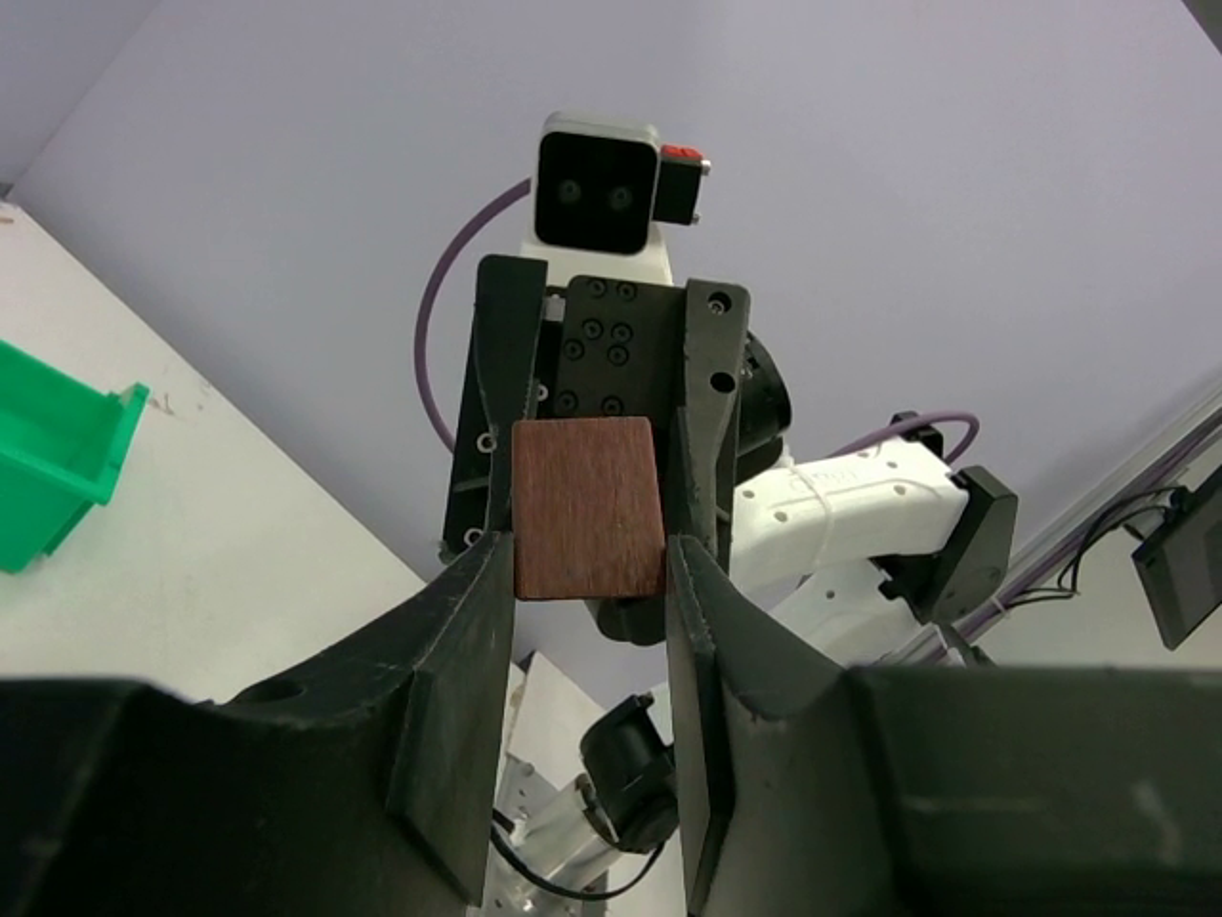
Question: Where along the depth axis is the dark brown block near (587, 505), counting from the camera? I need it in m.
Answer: Approximately 0.155 meters.

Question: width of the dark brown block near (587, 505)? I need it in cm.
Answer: Approximately 3.0 centimeters.

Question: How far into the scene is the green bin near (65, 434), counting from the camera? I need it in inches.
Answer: Approximately 20.8 inches.

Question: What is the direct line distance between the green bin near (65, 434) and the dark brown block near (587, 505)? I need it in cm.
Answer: Approximately 54.3 centimeters.

